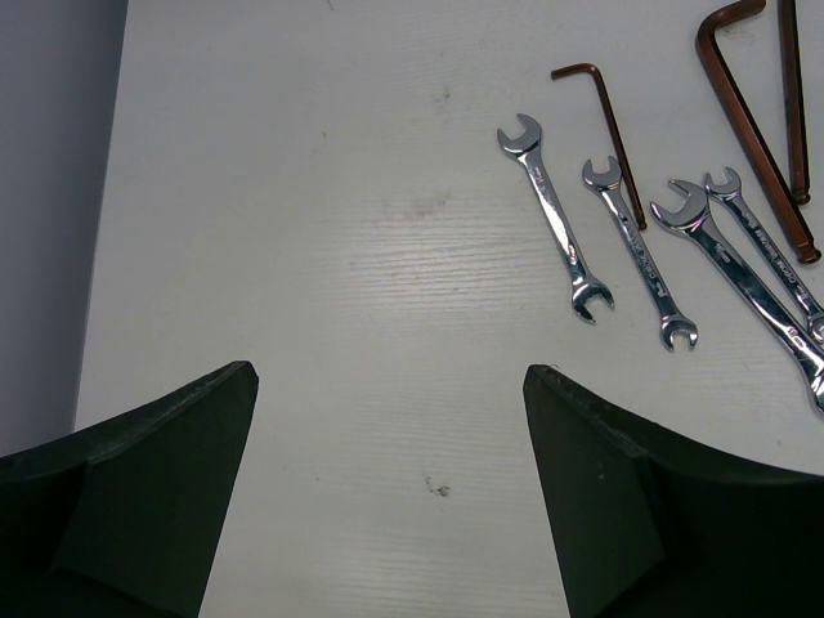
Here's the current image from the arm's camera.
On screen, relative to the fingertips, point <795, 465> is lower.
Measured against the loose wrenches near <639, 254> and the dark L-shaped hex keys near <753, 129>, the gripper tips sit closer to the loose wrenches.
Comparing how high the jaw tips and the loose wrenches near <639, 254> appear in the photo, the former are lower.
